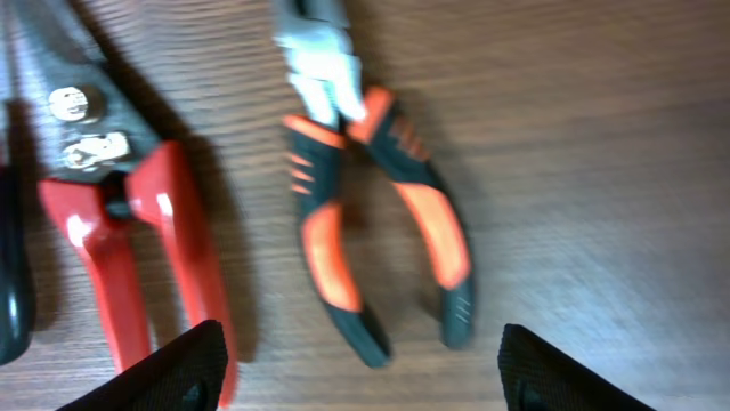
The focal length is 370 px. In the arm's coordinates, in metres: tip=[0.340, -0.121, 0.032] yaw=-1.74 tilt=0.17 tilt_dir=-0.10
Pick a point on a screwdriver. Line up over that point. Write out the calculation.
Screwdriver: at (18, 289)
Spot straight below the gripper: (363, 267)
Offset right in the picture ≈ -0.129 m
Offset up in the picture ≈ -0.009 m
Picture right, in the arm's axes = (cos(yaw), sin(yaw)) = (cos(-1.74), sin(-1.74)) = (-0.168, -0.986)
Picture up, in the arm's axes = (-sin(yaw), cos(yaw)) = (0.986, -0.168)
Move = offset right × picture right + offset up × picture up = -0.129 × (-0.168, -0.986) + (-0.009) × (0.986, -0.168) = (0.013, 0.129) m
Goal = tip + move = (0.340, -0.121) + (0.013, 0.129) = (0.353, 0.008) m
Length of the move = √(0.013² + 0.129²) = 0.130 m
Lined up to begin with (within 0.02 m)? 0.130 ≥ 0.02, so no
